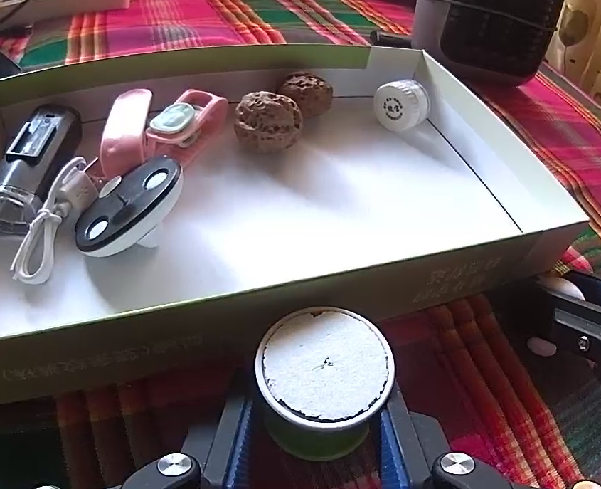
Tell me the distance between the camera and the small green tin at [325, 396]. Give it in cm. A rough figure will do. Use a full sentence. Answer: From the viewpoint of this photo, the small green tin at [325, 396] is 10 cm away.
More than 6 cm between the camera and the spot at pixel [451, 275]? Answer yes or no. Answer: Yes.
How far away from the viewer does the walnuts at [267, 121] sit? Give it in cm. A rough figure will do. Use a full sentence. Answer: In camera coordinates, the walnuts at [267, 121] have a depth of 18 cm.
